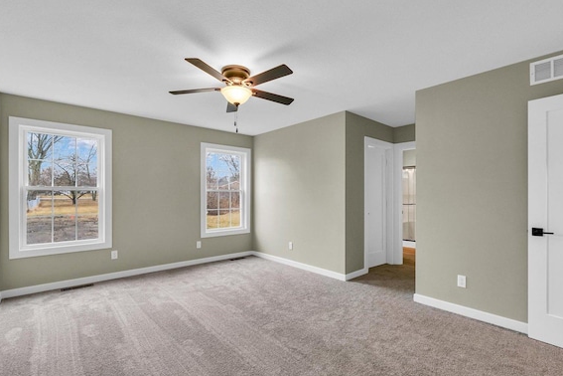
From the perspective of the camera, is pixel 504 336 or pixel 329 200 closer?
pixel 504 336

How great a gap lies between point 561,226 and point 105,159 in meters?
5.50

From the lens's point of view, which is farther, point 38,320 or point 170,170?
point 170,170

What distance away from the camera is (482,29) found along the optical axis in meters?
2.25

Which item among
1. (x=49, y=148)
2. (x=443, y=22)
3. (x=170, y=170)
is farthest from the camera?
(x=170, y=170)

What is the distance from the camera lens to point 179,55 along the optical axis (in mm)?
2737

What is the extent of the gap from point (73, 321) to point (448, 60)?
4.49 metres

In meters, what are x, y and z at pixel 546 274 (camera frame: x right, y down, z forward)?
(2.30, 0.74, 2.47)

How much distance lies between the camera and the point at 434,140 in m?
3.40

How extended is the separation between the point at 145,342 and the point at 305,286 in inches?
84.4

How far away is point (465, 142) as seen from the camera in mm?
3133

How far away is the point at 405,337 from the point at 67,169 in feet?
15.8

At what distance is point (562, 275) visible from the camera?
239 cm

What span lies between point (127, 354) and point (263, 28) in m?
2.79

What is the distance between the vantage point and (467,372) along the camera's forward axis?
2072 millimetres

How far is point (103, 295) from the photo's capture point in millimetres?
3793

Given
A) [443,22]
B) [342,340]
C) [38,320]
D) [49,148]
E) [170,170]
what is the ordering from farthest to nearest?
1. [170,170]
2. [49,148]
3. [38,320]
4. [342,340]
5. [443,22]

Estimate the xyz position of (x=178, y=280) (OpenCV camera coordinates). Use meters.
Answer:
(-1.55, 1.39, 4.46)

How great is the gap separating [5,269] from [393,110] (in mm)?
5605

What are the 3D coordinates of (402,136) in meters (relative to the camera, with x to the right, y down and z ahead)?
(2.23, -0.93, 5.37)

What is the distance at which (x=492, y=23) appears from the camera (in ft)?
7.14

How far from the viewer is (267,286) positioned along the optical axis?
411 centimetres

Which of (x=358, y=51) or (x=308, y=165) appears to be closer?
(x=358, y=51)
